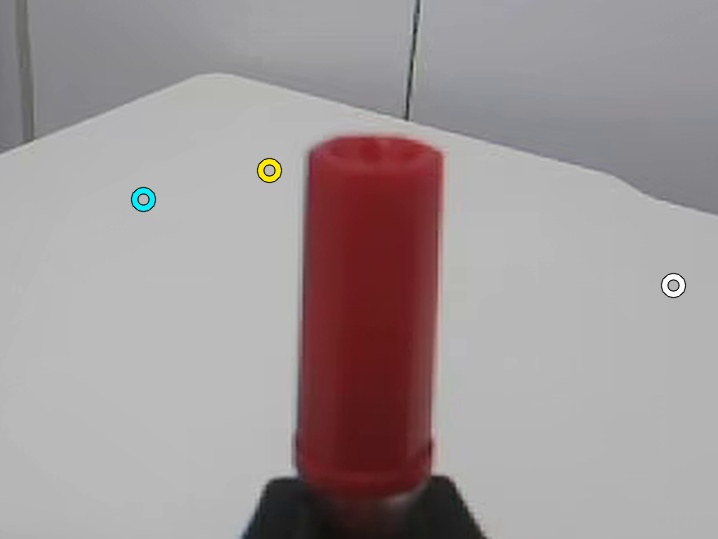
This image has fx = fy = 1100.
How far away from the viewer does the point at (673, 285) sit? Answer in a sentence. The point at (673, 285) appears at a camera distance of 760 millimetres.
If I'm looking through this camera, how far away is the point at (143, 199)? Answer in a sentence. The point at (143, 199) has a depth from the camera of 831 millimetres.
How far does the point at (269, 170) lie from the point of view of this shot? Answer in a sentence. The point at (269, 170) appears at a camera distance of 896 millimetres.
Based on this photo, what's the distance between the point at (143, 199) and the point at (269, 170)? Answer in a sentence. The 3D distance between the point at (143, 199) and the point at (269, 170) comes to 114 millimetres.
